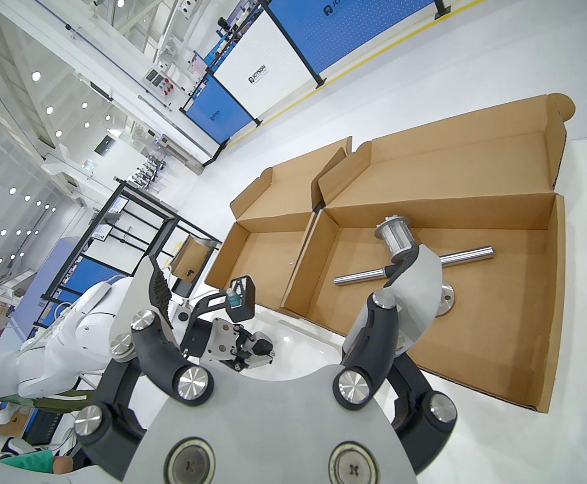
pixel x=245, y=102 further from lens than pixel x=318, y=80 Yep.
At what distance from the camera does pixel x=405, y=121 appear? 5.0ft.
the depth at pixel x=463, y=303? 0.9ft.
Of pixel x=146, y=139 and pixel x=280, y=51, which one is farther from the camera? Pixel x=146, y=139.
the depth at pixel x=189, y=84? 14.2ft.
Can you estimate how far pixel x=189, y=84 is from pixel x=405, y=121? 15.2ft.
